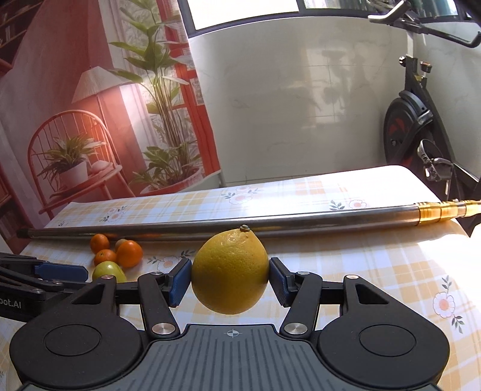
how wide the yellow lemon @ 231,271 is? 4.9 centimeters
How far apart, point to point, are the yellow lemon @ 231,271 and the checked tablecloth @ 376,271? 16.8 centimeters
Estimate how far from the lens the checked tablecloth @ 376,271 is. 19.0 centimeters
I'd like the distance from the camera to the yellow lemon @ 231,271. 12.0 centimeters
